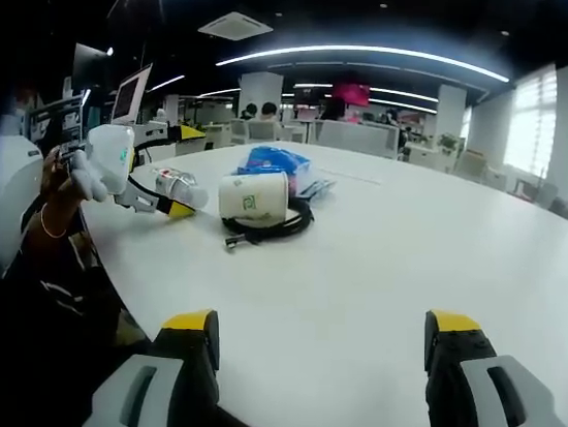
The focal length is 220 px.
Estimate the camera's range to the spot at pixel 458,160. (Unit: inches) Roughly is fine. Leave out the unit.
86
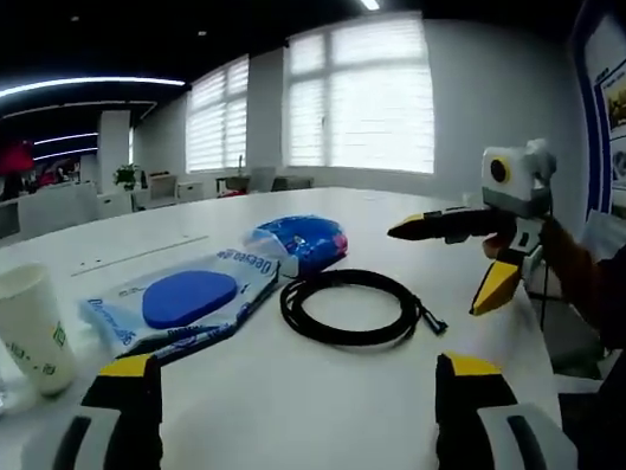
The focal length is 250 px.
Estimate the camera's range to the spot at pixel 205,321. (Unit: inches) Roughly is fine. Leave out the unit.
8
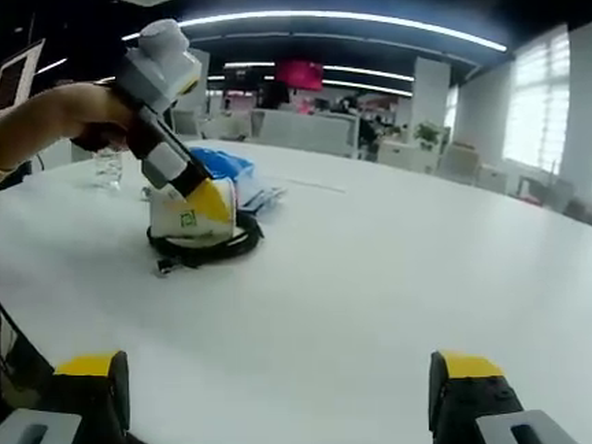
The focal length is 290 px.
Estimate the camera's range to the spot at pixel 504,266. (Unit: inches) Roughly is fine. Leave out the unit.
14
